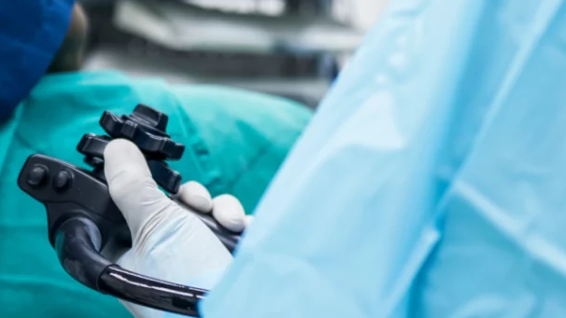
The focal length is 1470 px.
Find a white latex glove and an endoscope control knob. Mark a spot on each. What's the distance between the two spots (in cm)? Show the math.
White latex glove: pixel (165, 224), depth ≈ 87.8 cm
Endoscope control knob: pixel (154, 164), depth ≈ 92.5 cm
Difference in the image plane ≈ 3.3 cm
Depth difference = 92.5 - 87.8 = 4.7 cm
Distance = sqrt(difference in the image plane^2 + depth difference^2) = sqrt(3.3^2 + 4.7^2) = 5.7 cm
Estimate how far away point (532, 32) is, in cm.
68.4
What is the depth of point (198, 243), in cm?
87.1
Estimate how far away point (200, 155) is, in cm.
106.5
